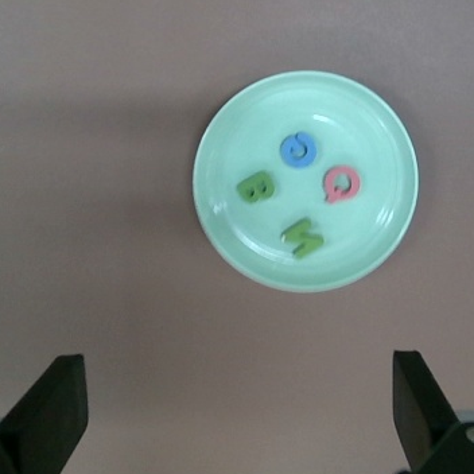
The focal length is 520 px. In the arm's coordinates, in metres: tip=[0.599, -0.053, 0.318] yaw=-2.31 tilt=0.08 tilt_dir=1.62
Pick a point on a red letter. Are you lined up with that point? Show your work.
Red letter: pixel (340, 182)
Going straight down, the gripper lands at: (279, 175)
Error right in the image: about 0.056 m
Error up in the image: about -0.006 m
Image right, in the arm's axes = (cos(yaw), sin(yaw)) = (cos(-2.31), sin(-2.31)) = (-0.674, -0.739)
Image up, in the arm's axes = (-sin(yaw), cos(yaw)) = (0.739, -0.674)
Move = error right * image right + error up * image up = 0.056 * (-0.674, -0.739) + (-0.006) * (0.739, -0.674) = (-0.042, -0.037) m
New position = tip + move = (0.599, -0.053) + (-0.042, -0.037) = (0.557, -0.090) m
Length of the move = sqrt((-0.042)^2 + (-0.037)^2) = 0.056 m
Lined up (within 0.02 m)? 0.056 >= 0.02, so no
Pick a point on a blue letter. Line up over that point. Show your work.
Blue letter: pixel (300, 151)
Going straight down, the gripper lands at: (279, 175)
Error right in the image: about 0.020 m
Error up in the image: about 0.022 m
Image right, in the arm's axes = (cos(yaw), sin(yaw)) = (cos(-2.31), sin(-2.31)) = (-0.674, -0.739)
Image up, in the arm's axes = (-sin(yaw), cos(yaw)) = (0.739, -0.674)
Move = error right * image right + error up * image up = 0.020 * (-0.674, -0.739) + 0.022 * (0.739, -0.674) = (0.003, -0.030) m
New position = tip + move = (0.599, -0.053) + (0.003, -0.030) = (0.602, -0.083) m
Length of the move = sqrt(0.003^2 + (-0.030)^2) = 0.030 m
Lined up before moving (within 0.02 m)? 0.030 >= 0.02, so no
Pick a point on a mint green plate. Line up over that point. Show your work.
Mint green plate: pixel (380, 117)
Going straight down, the gripper lands at: (279, 175)
Error right in the image: about 0.090 m
Error up in the image: about 0.053 m
Image right, in the arm's axes = (cos(yaw), sin(yaw)) = (cos(-2.31), sin(-2.31)) = (-0.674, -0.739)
Image up, in the arm's axes = (-sin(yaw), cos(yaw)) = (0.739, -0.674)
Move = error right * image right + error up * image up = 0.090 * (-0.674, -0.739) + 0.053 * (0.739, -0.674) = (-0.021, -0.102) m
New position = tip + move = (0.599, -0.053) + (-0.021, -0.102) = (0.578, -0.155) m
Length of the move = sqrt((-0.021)^2 + (-0.102)^2) = 0.104 m
Lined up before moving (within 0.02 m)? 0.104 >= 0.02, so no
